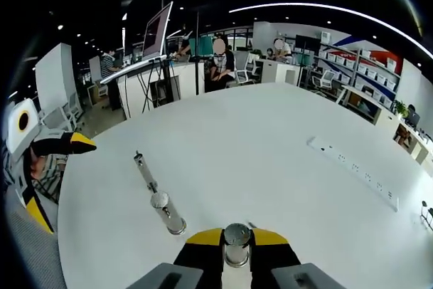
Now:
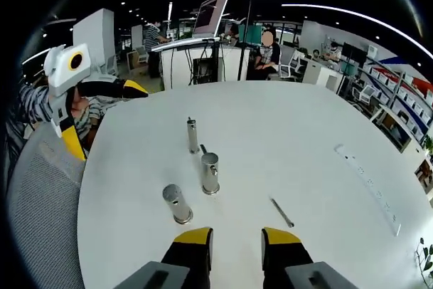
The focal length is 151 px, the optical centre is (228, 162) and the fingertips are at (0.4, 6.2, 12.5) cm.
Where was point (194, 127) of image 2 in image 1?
[142, 163]
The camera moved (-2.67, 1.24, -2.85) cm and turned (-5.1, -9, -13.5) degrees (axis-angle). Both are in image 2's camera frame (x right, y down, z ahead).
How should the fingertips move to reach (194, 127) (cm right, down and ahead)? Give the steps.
Match in image 1: (142, 163)
Lens distortion: too large to triangulate
Depth ≈ 22.0 cm
Right of the camera ≈ -5.2 cm
Down from the camera ≈ -5.3 cm
Offset = (right, down, depth) - fingertips = (-5.2, -5.3, 22.0) - (0.4, 6.2, 12.5) = (-5.6, -11.5, 9.5) cm
Between the fingers? no
